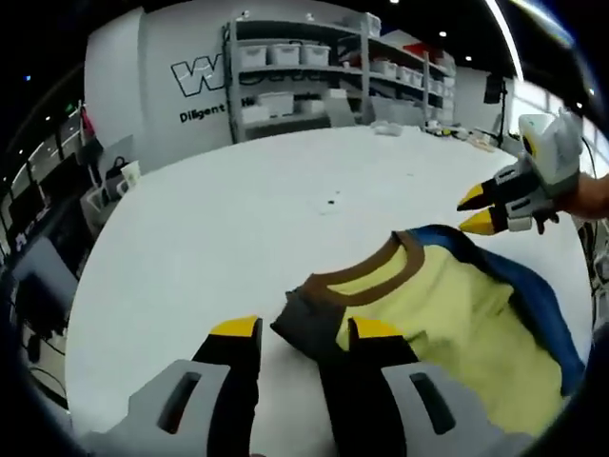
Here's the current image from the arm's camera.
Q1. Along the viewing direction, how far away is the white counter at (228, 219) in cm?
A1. 29.0 cm.

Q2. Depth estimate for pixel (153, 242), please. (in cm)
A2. 25.2 cm.

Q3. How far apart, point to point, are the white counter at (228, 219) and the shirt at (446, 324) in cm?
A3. 29.8 cm.

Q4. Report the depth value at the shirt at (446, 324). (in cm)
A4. 11.3 cm.

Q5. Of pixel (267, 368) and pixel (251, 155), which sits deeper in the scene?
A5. Pixel (251, 155).

